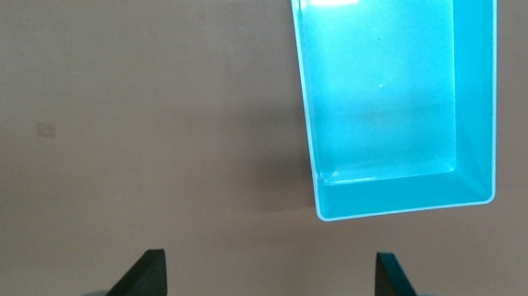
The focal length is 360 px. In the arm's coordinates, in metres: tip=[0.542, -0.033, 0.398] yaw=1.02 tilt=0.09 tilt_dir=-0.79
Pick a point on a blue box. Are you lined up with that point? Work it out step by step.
Blue box: at (475, 74)
Spot straight below the gripper: (293, 118)
Gap right in the image ≈ 0.243 m
Gap up in the image ≈ 0.069 m
Image right, in the arm's axes = (cos(yaw), sin(yaw)) = (cos(1.02), sin(1.02)) = (0.523, 0.852)
Image up, in the arm's axes = (-sin(yaw), cos(yaw)) = (-0.852, 0.523)
Move = gap right · image right + gap up · image up = 0.243 · (0.523, 0.852) + 0.069 · (-0.852, 0.523) = (0.068, 0.243) m
New position = tip + move = (0.542, -0.033) + (0.068, 0.243) = (0.610, 0.210) m
Length of the move = √(0.068² + 0.243²) = 0.252 m
Lined up (within 0.02 m)? 0.252 ≥ 0.02, so no
